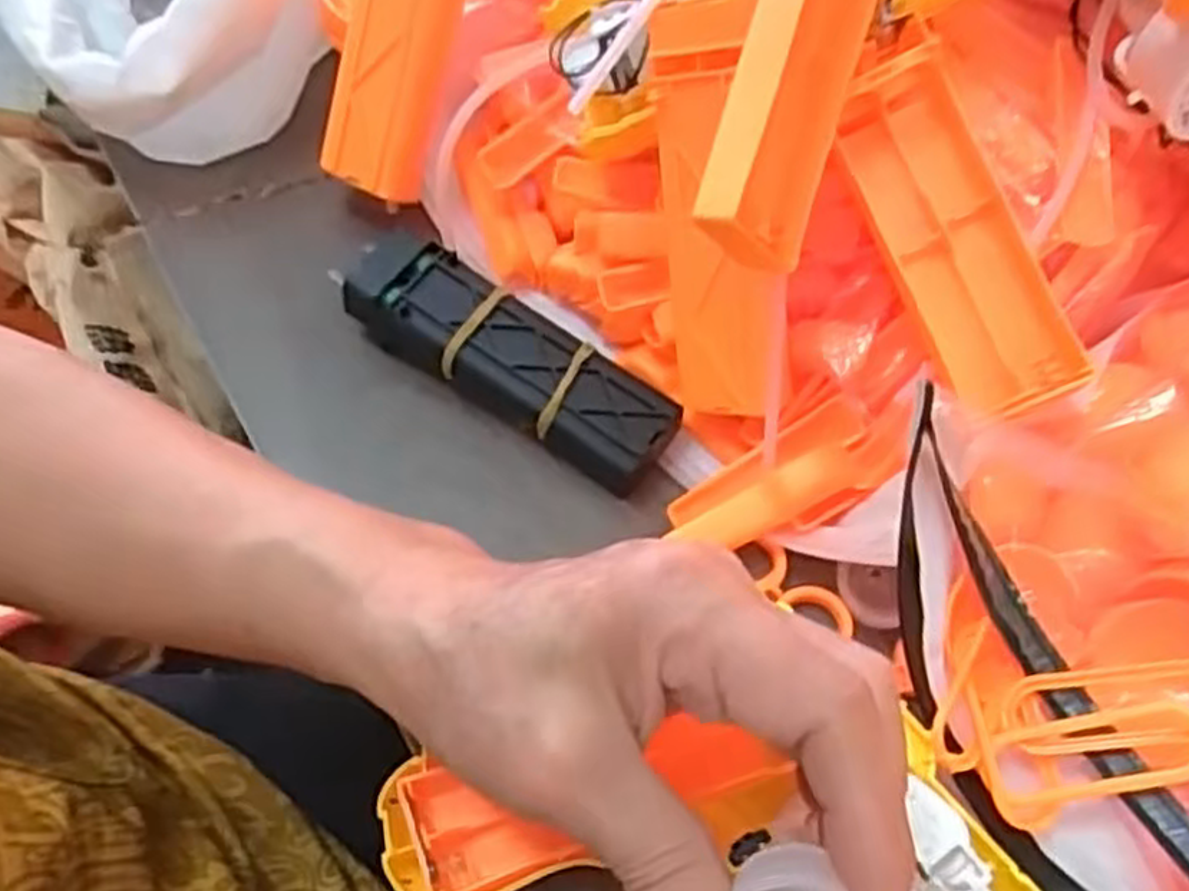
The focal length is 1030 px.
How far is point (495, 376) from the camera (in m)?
0.307
